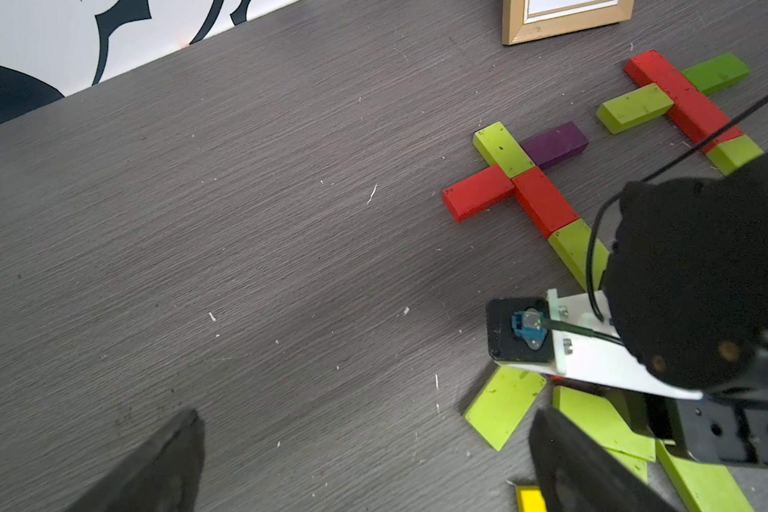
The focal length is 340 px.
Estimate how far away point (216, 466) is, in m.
0.27
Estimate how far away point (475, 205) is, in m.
0.32
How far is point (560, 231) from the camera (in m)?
0.29
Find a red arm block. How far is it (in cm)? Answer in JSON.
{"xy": [696, 114], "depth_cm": 32.7}
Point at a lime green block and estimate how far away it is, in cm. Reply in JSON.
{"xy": [716, 503], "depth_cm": 21.3}
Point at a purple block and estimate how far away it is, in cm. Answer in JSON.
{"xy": [562, 141], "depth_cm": 33.2}
